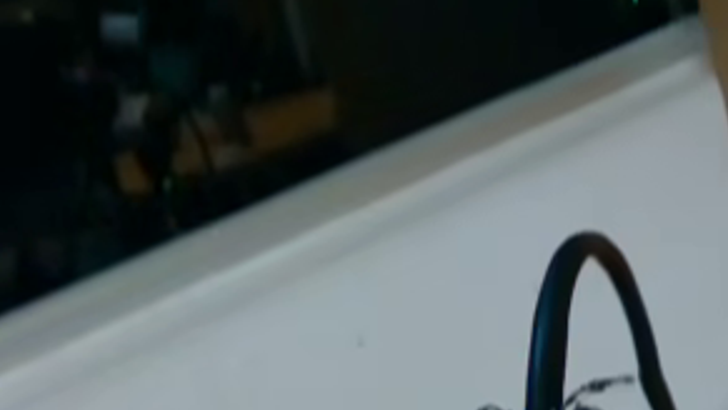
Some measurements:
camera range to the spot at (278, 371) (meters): 0.42
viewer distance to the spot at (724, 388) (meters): 0.52
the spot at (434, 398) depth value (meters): 0.45
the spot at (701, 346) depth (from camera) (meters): 0.51
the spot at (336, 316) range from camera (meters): 0.42
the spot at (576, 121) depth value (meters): 0.45
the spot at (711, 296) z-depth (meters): 0.50
